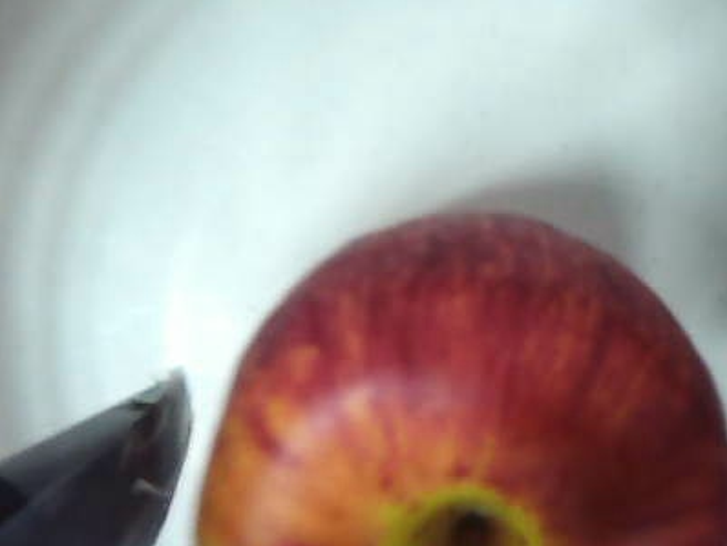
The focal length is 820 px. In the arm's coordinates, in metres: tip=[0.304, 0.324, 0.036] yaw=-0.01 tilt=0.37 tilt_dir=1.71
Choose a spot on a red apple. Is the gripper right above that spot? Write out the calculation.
Red apple: at (470, 444)
Going straight down, the gripper lands at: (479, 399)
Offset right in the image ≈ 0.001 m
Offset up in the image ≈ 0.004 m
Image right, in the arm's axes = (cos(yaw), sin(yaw)) = (cos(-0.01), sin(-0.01)) = (1.000, -0.010)
Image up, in the arm's axes = (-sin(yaw), cos(yaw)) = (0.010, 1.000)
Move = offset right × image right + offset up × image up = 0.001 × (1.000, -0.010) + 0.004 × (0.010, 1.000) = (0.001, 0.004) m
Goal = tip + move = (0.304, 0.324) + (0.001, 0.004) = (0.305, 0.328) m
Distance to move = √(0.001² + 0.004²) = 0.004 m
Lined up (within 0.02 m)? 0.004 < 0.02, so yes
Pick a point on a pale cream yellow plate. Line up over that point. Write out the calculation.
Pale cream yellow plate: at (156, 81)
Going straight down, the gripper lands at: (479, 399)
Offset right in the image ≈ -0.059 m
Offset up in the image ≈ 0.053 m
Image right, in the arm's axes = (cos(yaw), sin(yaw)) = (cos(-0.01), sin(-0.01)) = (1.000, -0.010)
Image up, in the arm's axes = (-sin(yaw), cos(yaw)) = (0.010, 1.000)
Move = offset right × image right + offset up × image up = -0.059 × (1.000, -0.010) + 0.053 × (0.010, 1.000) = (-0.058, 0.054) m
Goal = tip + move = (0.304, 0.324) + (-0.058, 0.054) = (0.246, 0.378) m
Distance to move = √((-0.058)² + 0.054²) = 0.079 m
Lined up to begin with (within 0.02 m)? 0.079 ≥ 0.02, so no
